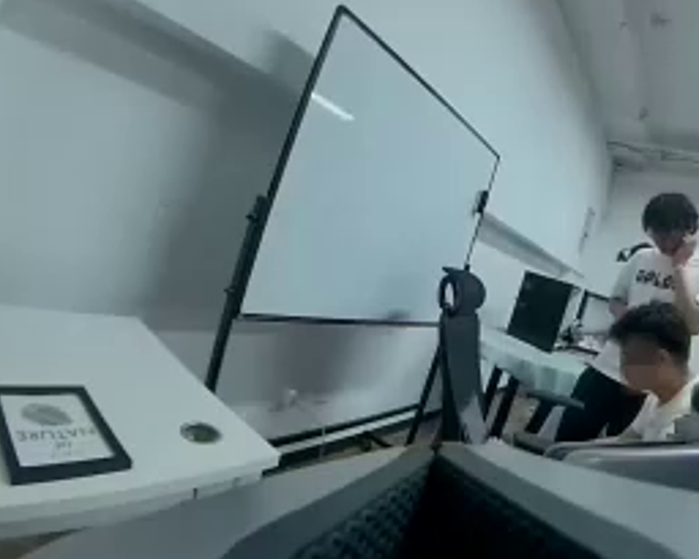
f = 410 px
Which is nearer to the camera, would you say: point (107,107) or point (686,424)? The closer one is point (686,424).
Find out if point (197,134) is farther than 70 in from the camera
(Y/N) N
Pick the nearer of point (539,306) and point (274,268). Point (274,268), I think.
